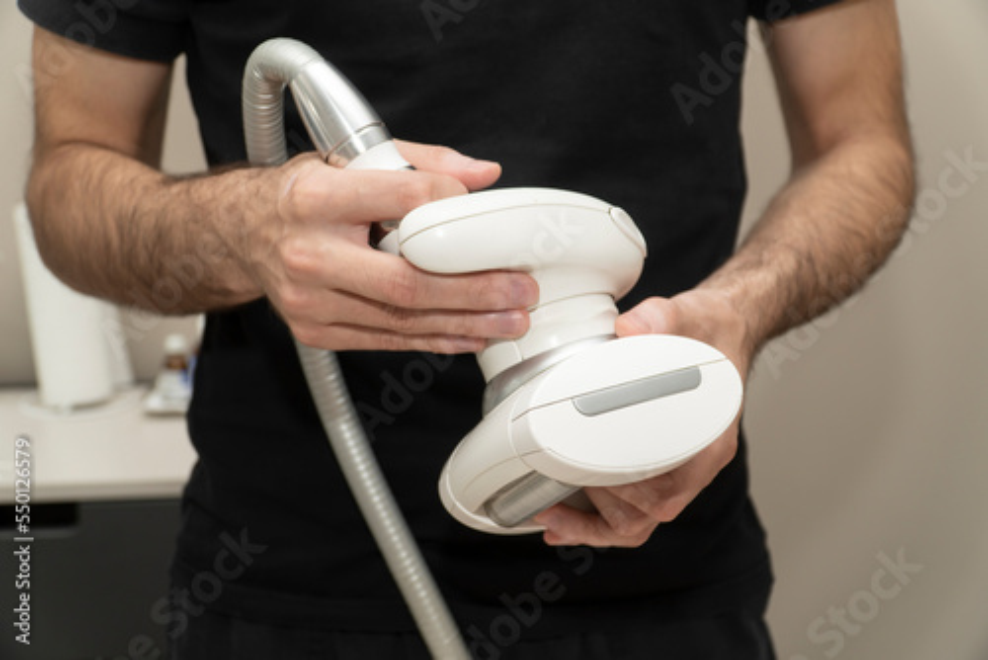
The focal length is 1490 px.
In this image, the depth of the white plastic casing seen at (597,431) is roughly 0.71 meters.
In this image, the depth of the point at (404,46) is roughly 0.93 meters.
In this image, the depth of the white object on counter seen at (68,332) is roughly 1.67 meters.
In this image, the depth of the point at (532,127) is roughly 0.94 meters.
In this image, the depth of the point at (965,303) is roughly 1.63 meters.
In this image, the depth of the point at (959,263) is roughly 1.63 meters.
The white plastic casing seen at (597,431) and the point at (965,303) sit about 1.03 meters from each other.
